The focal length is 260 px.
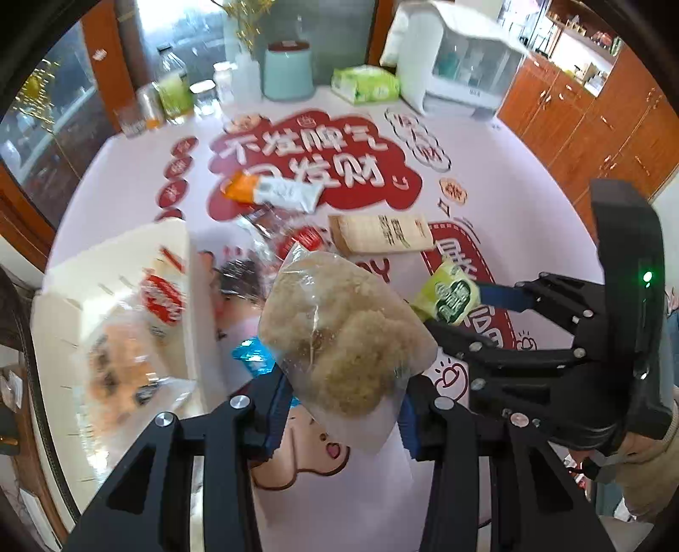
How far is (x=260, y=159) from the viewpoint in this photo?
365 millimetres

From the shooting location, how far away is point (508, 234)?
0.355 meters

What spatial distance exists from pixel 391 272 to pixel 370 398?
221 mm

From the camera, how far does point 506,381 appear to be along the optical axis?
0.101 meters

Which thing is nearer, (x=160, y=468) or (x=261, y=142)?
(x=160, y=468)

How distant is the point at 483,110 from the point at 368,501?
0.780 metres

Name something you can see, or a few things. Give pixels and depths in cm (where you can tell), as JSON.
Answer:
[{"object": "beige packet", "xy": [382, 234], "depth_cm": 30.5}, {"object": "white appliance", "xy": [463, 72]}, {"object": "green tissue pack", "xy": [365, 85], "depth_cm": 43.1}, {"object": "white storage box", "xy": [60, 354]}, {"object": "teal canister", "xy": [289, 72], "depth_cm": 39.2}, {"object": "orange-and-white packet", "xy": [272, 193], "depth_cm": 31.1}]

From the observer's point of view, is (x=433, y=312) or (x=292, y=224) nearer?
(x=433, y=312)

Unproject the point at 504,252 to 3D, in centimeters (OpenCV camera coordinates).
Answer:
(25.3, -5.4, 33.6)

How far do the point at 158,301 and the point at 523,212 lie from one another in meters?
0.574

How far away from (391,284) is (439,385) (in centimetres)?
12.6

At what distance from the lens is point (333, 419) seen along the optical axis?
9.7 cm

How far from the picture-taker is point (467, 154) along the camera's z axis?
1.437ft

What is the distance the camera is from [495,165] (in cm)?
43.8

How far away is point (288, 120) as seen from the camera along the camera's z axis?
1.383 feet

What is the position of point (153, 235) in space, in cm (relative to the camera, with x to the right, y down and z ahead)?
(-17.9, -5.1, 20.3)

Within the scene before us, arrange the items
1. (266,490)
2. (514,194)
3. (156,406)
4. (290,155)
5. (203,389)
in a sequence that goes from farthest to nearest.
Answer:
(514,194) → (290,155) → (266,490) → (203,389) → (156,406)

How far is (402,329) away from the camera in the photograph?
0.102 meters
